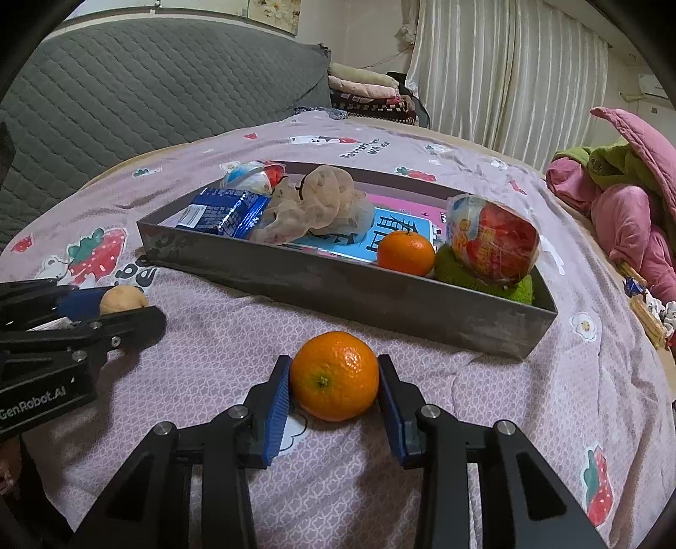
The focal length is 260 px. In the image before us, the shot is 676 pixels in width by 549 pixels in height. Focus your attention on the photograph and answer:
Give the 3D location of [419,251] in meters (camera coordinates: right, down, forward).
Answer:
(0.051, -0.027, 0.150)

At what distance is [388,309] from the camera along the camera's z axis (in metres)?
0.135

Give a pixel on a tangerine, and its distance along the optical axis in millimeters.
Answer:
(335, 375), 96 millimeters

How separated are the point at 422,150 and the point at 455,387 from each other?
64.9cm

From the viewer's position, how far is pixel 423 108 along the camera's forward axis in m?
1.918

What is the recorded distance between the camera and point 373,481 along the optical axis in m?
0.084

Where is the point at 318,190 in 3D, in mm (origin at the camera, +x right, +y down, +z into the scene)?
(-12, -76, 176)

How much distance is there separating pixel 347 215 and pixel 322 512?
17.7 centimetres

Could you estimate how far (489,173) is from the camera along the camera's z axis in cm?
51.8

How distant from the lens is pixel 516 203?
38.2 cm

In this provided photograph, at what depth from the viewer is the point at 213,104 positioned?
0.699 metres

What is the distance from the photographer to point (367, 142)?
583 mm

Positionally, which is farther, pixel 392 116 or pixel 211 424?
pixel 392 116

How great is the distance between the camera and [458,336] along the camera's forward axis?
132 mm

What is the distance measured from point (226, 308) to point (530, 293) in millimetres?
188

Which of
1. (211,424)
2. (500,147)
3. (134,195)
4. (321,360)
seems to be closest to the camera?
(211,424)

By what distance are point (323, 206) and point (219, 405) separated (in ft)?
0.445

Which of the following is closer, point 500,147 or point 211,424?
point 211,424
